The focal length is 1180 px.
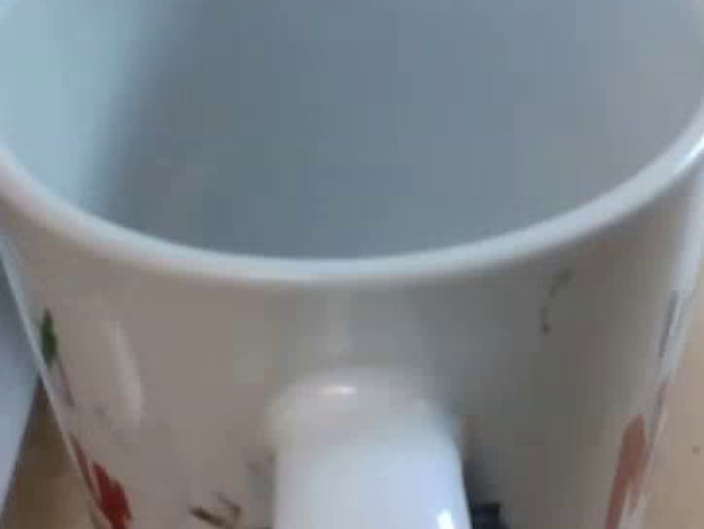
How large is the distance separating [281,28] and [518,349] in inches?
3.00

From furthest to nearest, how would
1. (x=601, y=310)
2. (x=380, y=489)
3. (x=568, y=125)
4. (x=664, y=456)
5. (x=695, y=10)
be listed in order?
(x=664, y=456) > (x=568, y=125) > (x=695, y=10) > (x=601, y=310) > (x=380, y=489)

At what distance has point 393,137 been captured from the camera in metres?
0.19

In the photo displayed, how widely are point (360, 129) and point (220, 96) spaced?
0.075 ft

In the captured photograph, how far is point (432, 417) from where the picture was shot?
111 millimetres

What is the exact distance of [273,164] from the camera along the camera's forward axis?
18.7cm

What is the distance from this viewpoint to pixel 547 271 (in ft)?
0.37

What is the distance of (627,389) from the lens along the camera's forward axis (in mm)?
134

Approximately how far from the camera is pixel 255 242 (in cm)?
19.0

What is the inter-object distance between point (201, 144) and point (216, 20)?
0.02 metres

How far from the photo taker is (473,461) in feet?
0.40

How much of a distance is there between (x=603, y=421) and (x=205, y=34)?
7.9cm

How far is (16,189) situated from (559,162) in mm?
84

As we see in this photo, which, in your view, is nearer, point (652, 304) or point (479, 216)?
point (652, 304)

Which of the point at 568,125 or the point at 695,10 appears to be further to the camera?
the point at 568,125

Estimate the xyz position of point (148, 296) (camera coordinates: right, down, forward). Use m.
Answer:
(-0.019, 0.003, 0.109)

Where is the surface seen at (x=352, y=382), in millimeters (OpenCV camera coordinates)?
(0, 11, 112)

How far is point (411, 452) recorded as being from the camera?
10.4 cm

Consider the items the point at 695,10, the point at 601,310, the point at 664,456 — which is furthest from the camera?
the point at 664,456

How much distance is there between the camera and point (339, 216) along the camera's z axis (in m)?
0.19

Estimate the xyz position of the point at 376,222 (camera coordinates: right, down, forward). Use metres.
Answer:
(0.004, -0.007, 0.193)

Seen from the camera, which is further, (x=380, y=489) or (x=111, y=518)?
(x=111, y=518)

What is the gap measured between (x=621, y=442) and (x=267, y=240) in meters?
0.07
